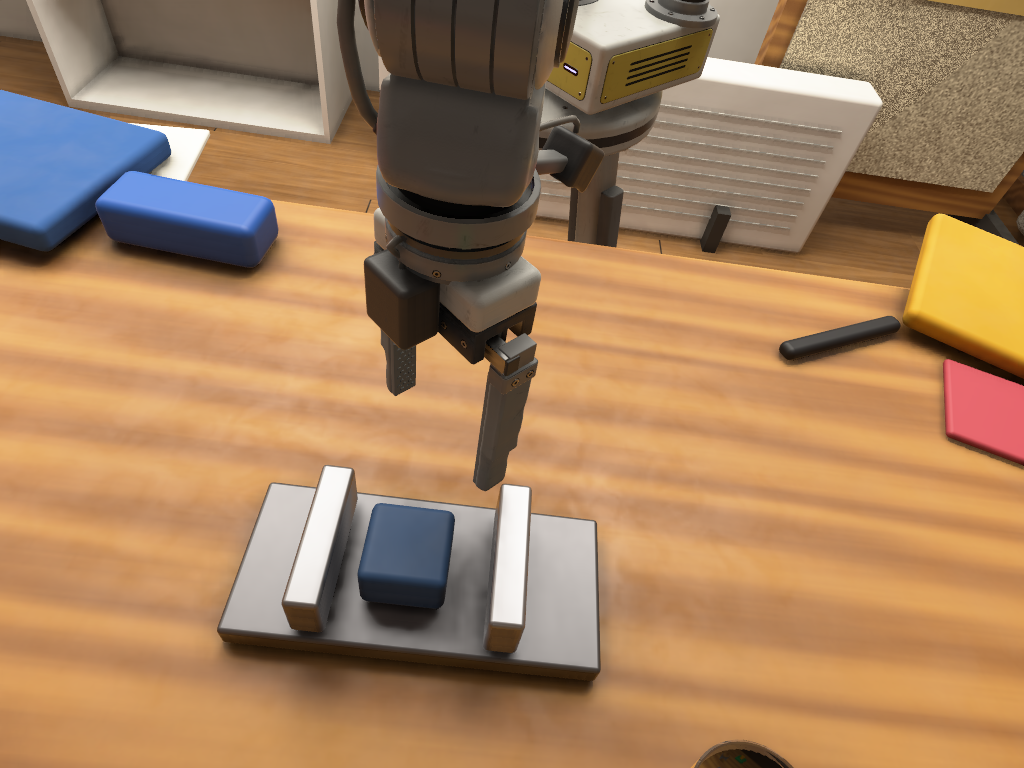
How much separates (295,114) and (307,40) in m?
0.272

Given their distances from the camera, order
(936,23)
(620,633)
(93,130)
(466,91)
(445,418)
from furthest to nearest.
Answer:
(936,23) > (93,130) > (445,418) > (620,633) > (466,91)

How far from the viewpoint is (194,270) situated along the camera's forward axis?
0.575 meters

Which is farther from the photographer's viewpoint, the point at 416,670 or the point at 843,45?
the point at 843,45

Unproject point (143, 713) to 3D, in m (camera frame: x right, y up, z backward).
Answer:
(-0.198, -0.177, -0.349)

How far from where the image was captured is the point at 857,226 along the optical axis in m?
2.223

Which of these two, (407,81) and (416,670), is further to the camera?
(416,670)

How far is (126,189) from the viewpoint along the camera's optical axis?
0.565 metres

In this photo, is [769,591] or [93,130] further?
[93,130]

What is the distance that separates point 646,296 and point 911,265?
190.9 cm

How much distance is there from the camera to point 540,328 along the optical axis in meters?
0.579

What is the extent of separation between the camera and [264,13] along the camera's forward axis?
2.183 m

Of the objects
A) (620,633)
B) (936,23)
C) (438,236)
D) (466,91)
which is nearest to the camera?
(466,91)

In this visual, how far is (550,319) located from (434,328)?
29.2 centimetres

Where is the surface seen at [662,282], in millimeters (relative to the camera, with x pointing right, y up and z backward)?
(149, 100, -643)

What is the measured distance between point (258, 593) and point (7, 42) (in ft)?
9.558

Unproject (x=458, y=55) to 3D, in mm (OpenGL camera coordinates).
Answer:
(-17, 106, -210)

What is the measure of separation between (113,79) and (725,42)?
82.40 inches

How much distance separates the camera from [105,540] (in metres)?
0.407

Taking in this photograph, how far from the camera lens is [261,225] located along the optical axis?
22.42 inches

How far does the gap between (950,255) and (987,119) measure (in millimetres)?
1634

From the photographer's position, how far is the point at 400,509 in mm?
387

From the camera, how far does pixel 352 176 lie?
2057 millimetres
